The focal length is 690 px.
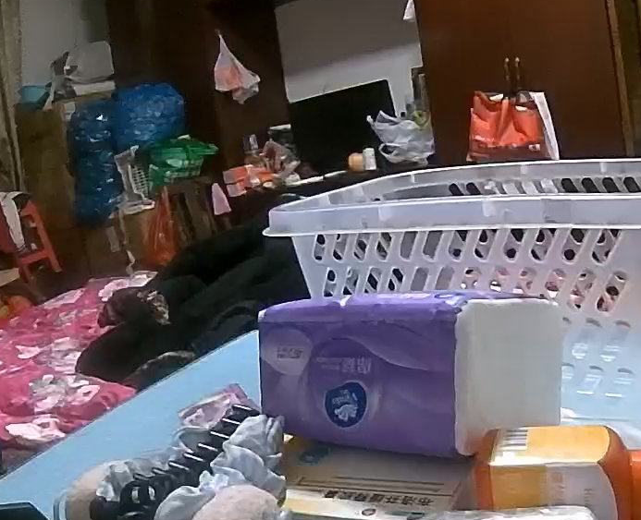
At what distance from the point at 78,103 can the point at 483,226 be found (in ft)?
12.28

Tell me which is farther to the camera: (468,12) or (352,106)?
(352,106)

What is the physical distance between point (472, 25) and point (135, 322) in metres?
1.81

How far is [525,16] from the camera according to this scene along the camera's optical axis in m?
2.47

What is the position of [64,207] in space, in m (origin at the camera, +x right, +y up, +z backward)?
(-1.444, 0.336, -3.687)

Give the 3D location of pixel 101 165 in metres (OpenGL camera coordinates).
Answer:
(-1.157, 0.518, -3.478)

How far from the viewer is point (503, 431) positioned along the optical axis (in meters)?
0.26

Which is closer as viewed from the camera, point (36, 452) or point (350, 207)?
point (350, 207)

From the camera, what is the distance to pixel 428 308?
27.8 cm

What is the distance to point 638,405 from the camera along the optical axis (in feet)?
1.07

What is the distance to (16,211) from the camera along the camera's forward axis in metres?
3.58

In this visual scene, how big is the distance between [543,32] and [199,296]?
1684 mm

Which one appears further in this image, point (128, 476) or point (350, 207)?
point (350, 207)

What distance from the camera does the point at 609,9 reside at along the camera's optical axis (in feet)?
7.50

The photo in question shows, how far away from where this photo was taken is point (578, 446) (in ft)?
0.77

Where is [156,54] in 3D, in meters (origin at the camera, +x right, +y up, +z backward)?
(-0.938, 1.154, -3.653)

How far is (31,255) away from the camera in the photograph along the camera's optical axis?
138.26 inches

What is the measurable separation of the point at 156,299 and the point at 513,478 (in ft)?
4.74

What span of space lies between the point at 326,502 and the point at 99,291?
2.21 meters

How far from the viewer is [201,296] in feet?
5.15

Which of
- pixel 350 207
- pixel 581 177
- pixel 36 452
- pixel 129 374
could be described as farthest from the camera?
pixel 129 374

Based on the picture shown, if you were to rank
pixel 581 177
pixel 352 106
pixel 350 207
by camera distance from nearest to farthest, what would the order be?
1. pixel 350 207
2. pixel 581 177
3. pixel 352 106

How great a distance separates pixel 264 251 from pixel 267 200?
66.83 inches
